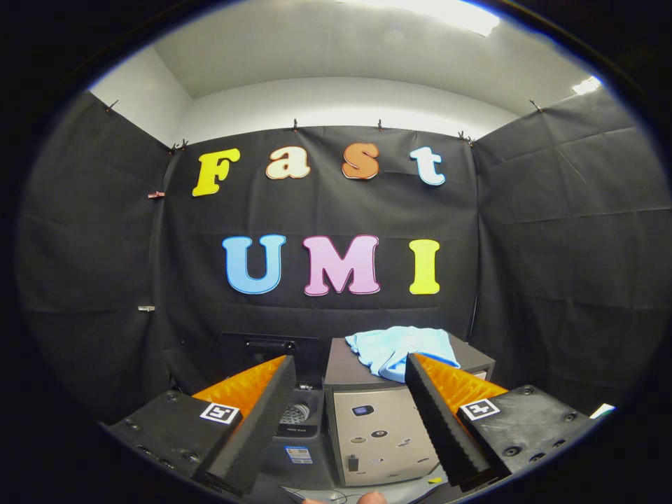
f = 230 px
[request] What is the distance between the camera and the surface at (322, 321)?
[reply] approximately 99.5 cm
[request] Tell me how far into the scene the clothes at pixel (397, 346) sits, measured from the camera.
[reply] approximately 50.1 cm
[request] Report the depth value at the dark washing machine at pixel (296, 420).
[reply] approximately 52.3 cm
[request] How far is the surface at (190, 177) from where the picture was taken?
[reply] approximately 109.6 cm
